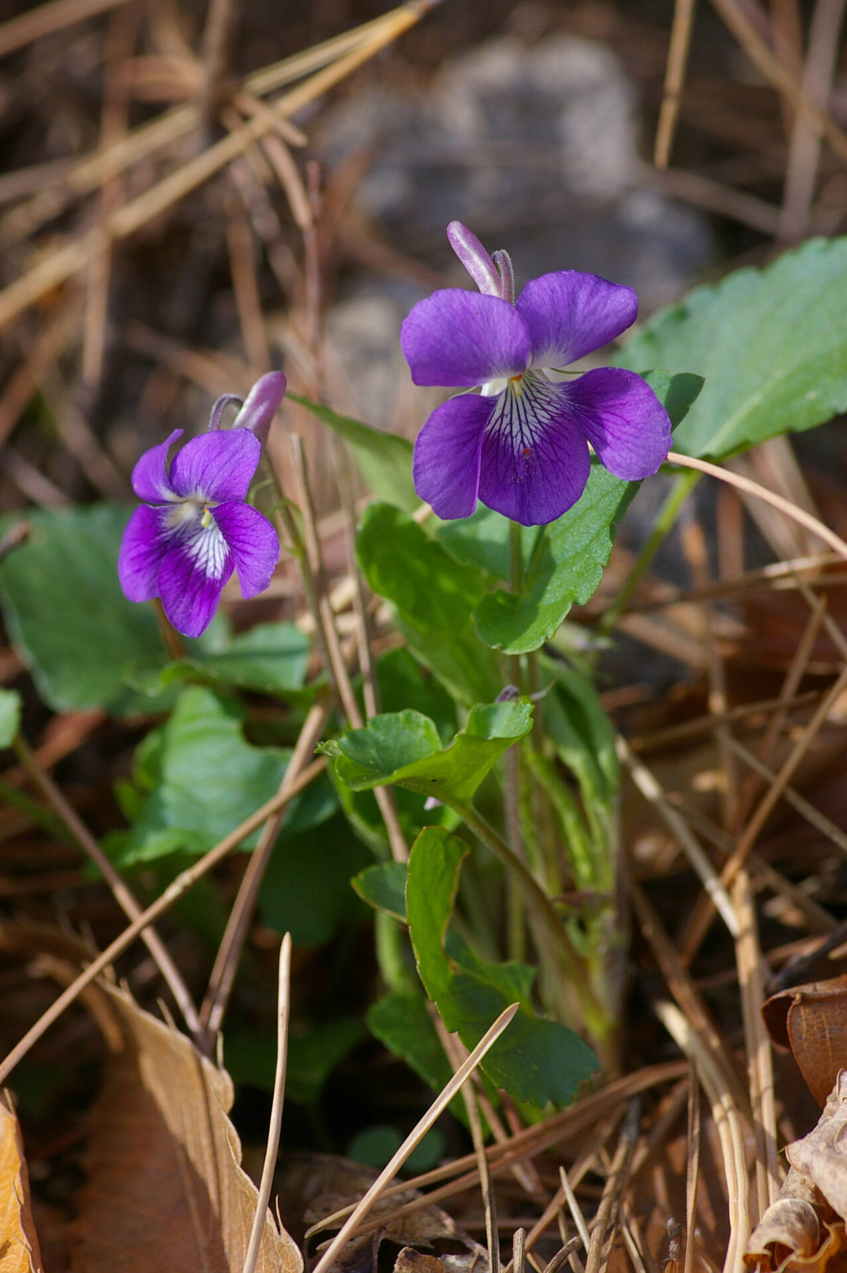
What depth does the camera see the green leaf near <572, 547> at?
Roughly 109 mm.
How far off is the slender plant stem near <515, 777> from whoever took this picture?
Roughly 116 mm.
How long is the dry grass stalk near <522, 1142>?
Roughly 34 mm.
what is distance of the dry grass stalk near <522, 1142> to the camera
Roughly 118 mm.
